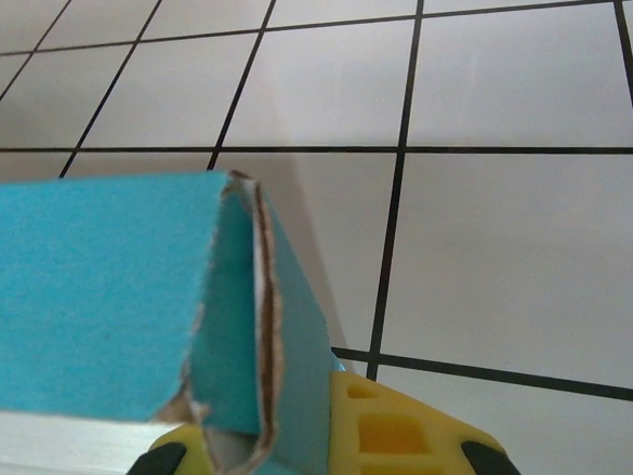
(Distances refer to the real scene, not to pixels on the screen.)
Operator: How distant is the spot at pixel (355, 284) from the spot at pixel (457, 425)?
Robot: 111 mm
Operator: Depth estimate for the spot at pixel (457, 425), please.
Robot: 67 mm
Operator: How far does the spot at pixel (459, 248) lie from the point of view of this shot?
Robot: 175 mm
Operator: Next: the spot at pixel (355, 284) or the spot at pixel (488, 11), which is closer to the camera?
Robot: The spot at pixel (355, 284)
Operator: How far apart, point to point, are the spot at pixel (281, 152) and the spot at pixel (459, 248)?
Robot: 102 mm
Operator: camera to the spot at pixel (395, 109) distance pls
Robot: 219 mm
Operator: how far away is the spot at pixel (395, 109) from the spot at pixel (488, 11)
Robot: 87 mm
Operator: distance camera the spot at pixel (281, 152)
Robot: 223 mm
